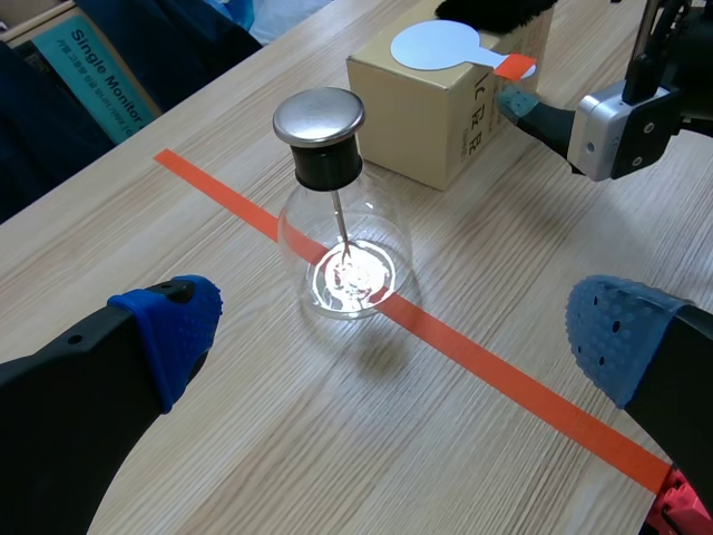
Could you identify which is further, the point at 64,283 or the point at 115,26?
the point at 115,26

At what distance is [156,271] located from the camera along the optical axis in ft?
1.27

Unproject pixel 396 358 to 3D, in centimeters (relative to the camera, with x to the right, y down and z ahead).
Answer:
(2.5, 5.7, 30.9)

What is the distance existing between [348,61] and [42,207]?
1.186ft

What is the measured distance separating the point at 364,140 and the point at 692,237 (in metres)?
0.28

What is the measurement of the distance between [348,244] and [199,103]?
36.4 cm

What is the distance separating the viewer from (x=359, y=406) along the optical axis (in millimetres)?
294

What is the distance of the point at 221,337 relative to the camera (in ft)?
1.12

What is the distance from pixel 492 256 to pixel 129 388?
0.30 metres

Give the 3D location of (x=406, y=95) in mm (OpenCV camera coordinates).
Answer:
(36, -141, 339)

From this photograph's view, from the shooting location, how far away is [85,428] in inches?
2.85

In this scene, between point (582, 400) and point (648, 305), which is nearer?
point (648, 305)

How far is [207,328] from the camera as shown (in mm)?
106

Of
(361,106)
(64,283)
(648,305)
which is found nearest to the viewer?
(648,305)

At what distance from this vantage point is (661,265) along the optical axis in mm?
318

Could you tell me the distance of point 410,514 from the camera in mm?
254

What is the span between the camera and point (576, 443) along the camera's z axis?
0.858 feet

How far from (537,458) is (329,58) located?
49.5 centimetres

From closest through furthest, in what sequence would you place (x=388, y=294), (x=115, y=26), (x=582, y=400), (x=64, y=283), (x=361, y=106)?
(x=361, y=106)
(x=582, y=400)
(x=388, y=294)
(x=64, y=283)
(x=115, y=26)

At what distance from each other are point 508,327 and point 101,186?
43.5 centimetres

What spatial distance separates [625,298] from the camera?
87 mm

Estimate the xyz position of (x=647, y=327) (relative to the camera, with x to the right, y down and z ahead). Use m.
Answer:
(0.055, 0.010, 0.083)

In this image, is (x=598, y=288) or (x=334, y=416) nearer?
(x=598, y=288)
